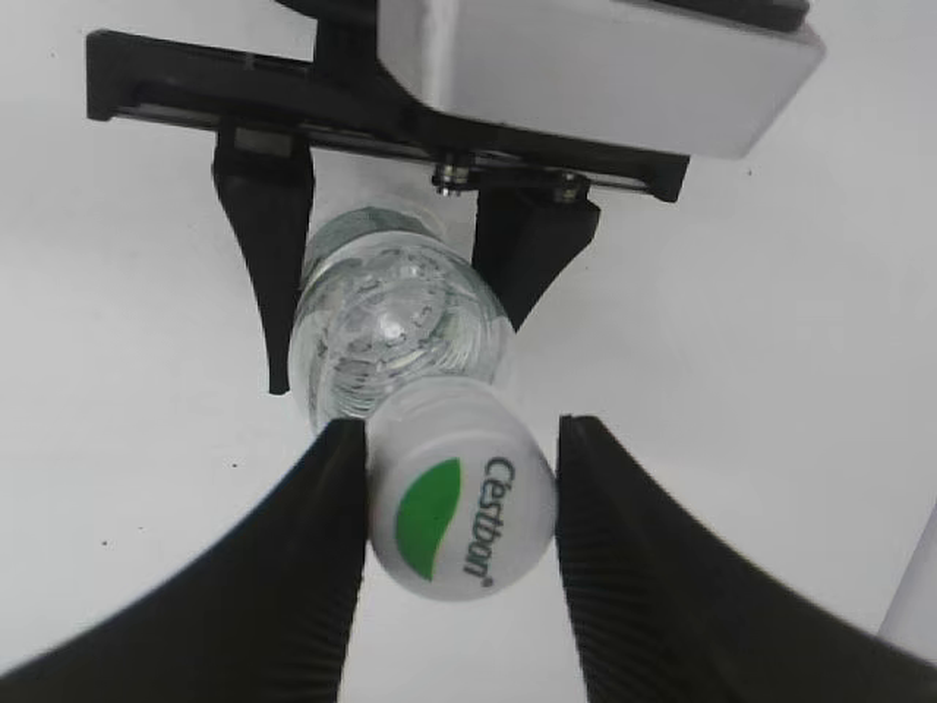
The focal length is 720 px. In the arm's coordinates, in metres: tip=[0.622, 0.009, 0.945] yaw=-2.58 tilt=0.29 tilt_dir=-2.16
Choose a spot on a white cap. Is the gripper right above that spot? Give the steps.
White cap: at (461, 506)
Spot straight below the gripper: (465, 475)
Offset right in the picture ≈ -0.004 m
Offset up in the picture ≈ 0.001 m
Picture right, in the arm's axes = (cos(yaw), sin(yaw)) = (cos(-2.58), sin(-2.58)) = (-0.846, -0.533)
Picture up, in the arm's axes = (-sin(yaw), cos(yaw)) = (0.533, -0.846)
Move = offset right × picture right + offset up × picture up = -0.004 × (-0.846, -0.533) + 0.001 × (0.533, -0.846) = (0.004, 0.001) m
Target = tip + move = (0.622, 0.009) + (0.004, 0.001) = (0.626, 0.010) m
Distance to move = √(0.004² + 0.001²) = 0.004 m
Lined up (within 0.02 m)? 0.004 < 0.02, so yes
